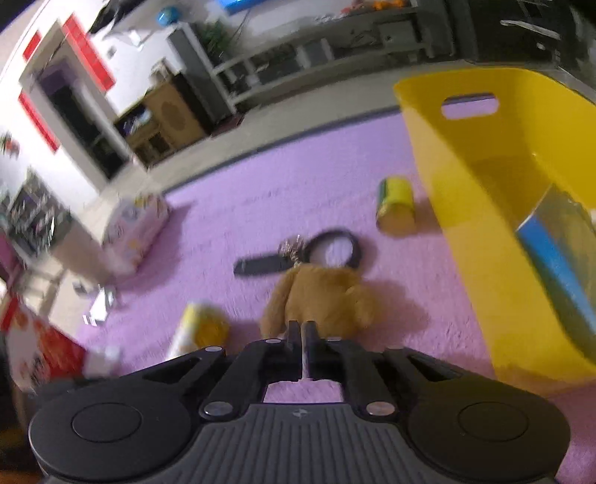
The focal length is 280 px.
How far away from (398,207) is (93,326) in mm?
497

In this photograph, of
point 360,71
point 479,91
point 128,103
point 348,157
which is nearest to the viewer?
point 479,91

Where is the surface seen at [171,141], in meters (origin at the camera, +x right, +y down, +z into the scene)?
(-1.151, -1.050, 2.089)

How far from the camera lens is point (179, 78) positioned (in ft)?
5.695

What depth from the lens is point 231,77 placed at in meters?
1.868

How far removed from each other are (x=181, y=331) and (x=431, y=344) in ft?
0.693

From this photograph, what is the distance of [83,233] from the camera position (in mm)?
381

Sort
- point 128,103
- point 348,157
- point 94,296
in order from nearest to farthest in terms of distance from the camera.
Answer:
point 348,157 < point 94,296 < point 128,103

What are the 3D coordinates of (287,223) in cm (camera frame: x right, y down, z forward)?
(-1.7, -4.4, 32.9)

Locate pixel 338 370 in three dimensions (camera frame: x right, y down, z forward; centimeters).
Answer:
(1.3, 3.8, 8.9)

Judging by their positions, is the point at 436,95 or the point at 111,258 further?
the point at 111,258

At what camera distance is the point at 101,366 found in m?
0.291

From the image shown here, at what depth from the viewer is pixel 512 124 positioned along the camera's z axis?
9.15 inches

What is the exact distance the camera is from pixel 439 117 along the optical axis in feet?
0.812

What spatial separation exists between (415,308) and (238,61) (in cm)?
226.1

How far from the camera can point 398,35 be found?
1.501 metres

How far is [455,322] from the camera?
185mm

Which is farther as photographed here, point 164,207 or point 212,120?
point 212,120

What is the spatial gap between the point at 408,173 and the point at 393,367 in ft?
0.938

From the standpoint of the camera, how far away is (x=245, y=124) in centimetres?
189.5

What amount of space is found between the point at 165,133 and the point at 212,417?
255.9 centimetres

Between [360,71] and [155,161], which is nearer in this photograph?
[360,71]

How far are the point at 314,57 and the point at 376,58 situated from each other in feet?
1.662
